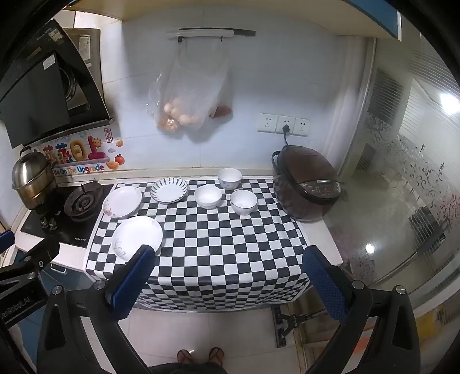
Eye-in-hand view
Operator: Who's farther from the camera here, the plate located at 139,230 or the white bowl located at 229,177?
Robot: the white bowl
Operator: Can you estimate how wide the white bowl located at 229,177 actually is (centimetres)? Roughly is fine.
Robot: 10 centimetres
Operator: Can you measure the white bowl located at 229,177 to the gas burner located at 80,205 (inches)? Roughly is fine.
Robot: 29 inches
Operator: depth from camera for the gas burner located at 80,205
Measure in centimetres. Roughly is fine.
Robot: 62 centimetres
